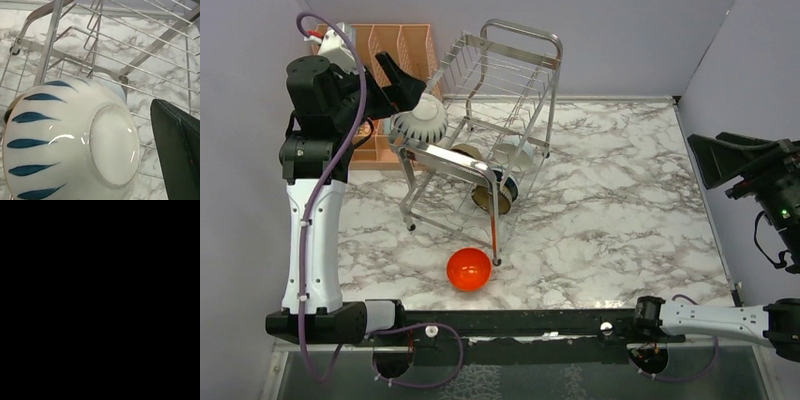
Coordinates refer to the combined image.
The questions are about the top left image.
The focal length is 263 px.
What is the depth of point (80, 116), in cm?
16.5
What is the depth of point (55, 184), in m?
0.152
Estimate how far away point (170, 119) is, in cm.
11.6
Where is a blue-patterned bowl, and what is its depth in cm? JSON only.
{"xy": [71, 156], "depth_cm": 15.3}
